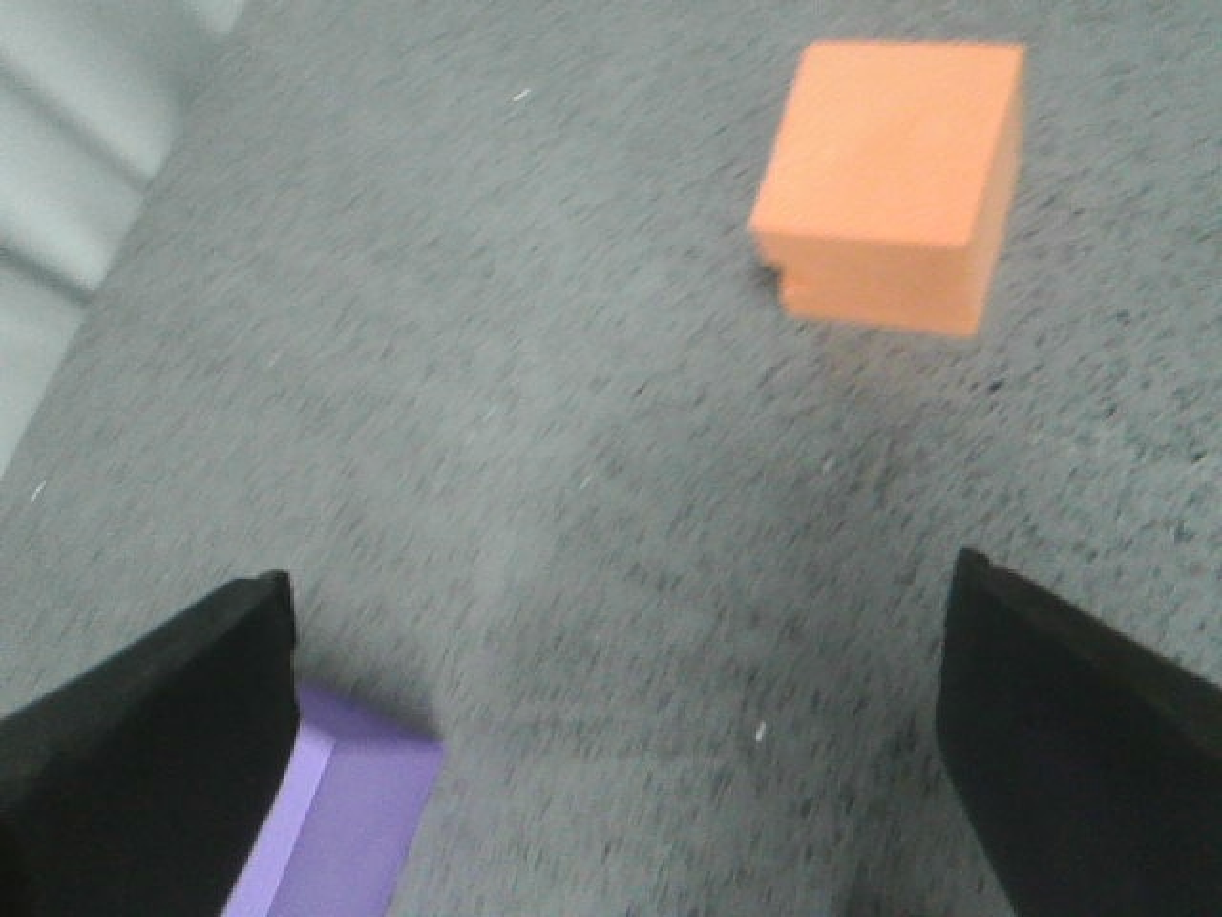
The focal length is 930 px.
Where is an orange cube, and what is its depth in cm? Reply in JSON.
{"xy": [892, 170], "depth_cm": 25.4}
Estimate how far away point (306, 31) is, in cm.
46.7
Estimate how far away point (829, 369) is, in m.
0.308
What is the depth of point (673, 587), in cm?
30.4
